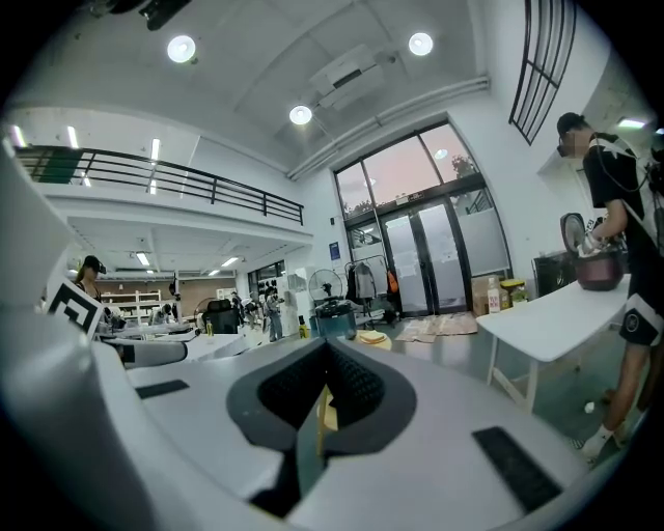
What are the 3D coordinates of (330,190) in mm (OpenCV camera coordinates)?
(18, -2062, 4296)

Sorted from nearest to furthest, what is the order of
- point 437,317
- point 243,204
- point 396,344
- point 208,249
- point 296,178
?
point 396,344 → point 437,317 → point 243,204 → point 208,249 → point 296,178

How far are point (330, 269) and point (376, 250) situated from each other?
51.06 inches

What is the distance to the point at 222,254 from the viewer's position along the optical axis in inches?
163.96

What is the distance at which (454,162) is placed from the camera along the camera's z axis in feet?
8.888

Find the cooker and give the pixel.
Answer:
[601, 272]

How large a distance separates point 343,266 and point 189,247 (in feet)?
13.590

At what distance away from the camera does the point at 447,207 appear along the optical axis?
2.846 m

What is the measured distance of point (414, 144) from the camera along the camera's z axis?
322.2cm

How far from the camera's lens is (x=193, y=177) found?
7.784ft

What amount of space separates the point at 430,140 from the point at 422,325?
14.426 ft

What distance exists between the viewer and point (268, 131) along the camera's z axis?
368.8 centimetres

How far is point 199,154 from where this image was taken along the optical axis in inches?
99.69

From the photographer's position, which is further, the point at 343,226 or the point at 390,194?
the point at 343,226

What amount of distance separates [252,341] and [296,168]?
5342 millimetres

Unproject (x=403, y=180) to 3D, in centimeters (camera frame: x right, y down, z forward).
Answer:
(181.6, -200.3, 343.4)

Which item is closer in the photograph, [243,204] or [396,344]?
[396,344]

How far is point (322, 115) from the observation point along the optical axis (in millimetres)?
3369
